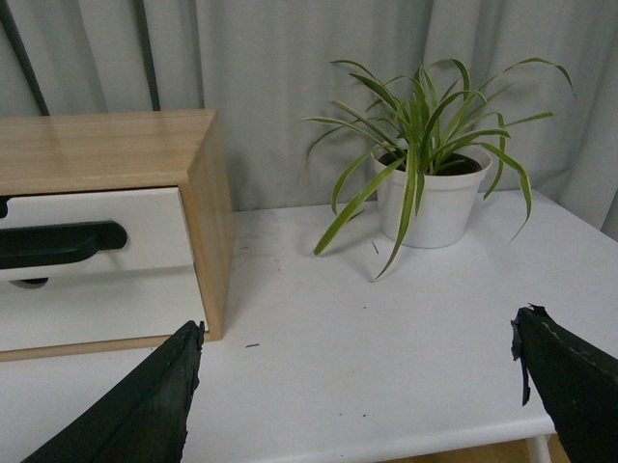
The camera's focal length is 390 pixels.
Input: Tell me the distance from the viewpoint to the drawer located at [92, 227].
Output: 33.5 cm
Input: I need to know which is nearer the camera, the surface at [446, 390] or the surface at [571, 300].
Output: the surface at [446, 390]
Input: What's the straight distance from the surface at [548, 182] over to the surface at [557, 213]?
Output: 8.7 cm
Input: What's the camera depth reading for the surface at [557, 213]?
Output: 69.4 cm
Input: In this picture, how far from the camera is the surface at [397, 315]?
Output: 48.1 cm
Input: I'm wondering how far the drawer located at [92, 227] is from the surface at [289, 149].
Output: 38.3 cm
